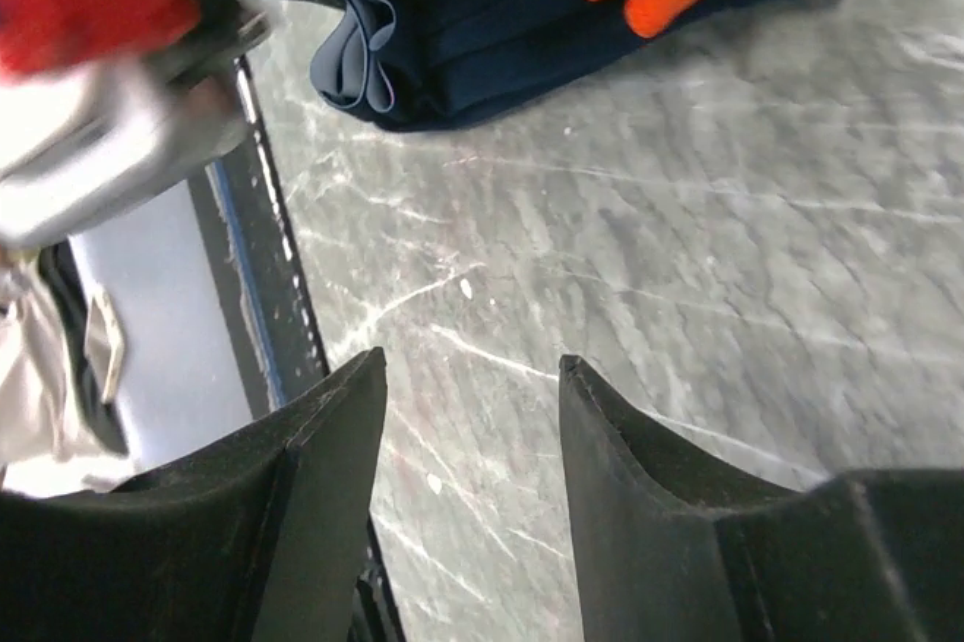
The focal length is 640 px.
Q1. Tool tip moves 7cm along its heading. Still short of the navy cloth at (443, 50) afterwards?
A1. Yes.

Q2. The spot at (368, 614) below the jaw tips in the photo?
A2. Yes.

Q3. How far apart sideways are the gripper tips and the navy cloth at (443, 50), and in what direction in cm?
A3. 1.1 left

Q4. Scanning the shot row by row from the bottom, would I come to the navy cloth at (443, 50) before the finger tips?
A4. No.

